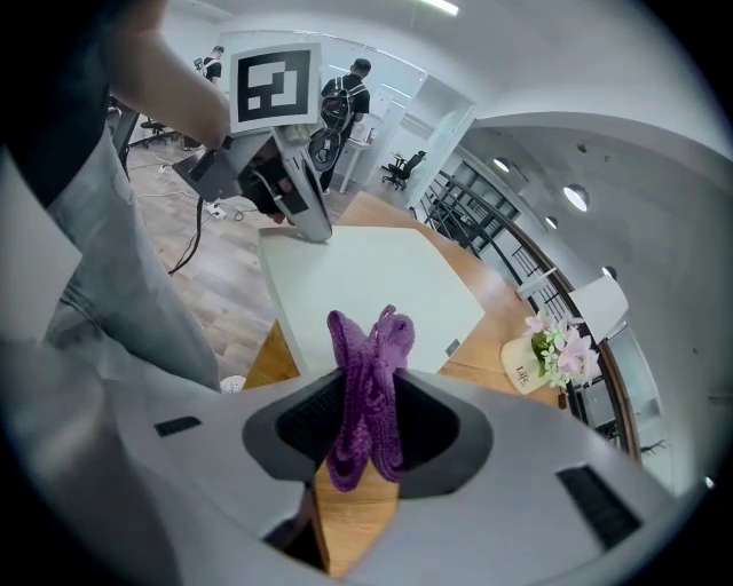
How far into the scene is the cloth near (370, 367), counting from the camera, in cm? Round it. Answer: Depth: 10 cm.
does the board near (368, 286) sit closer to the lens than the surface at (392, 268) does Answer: Yes.
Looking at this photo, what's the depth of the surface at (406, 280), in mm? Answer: About 244 mm.
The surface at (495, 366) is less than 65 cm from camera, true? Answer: Yes.
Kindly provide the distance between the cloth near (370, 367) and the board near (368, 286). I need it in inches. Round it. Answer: The distance is about 5 in.
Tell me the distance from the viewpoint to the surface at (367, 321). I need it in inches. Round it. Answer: 7 in.
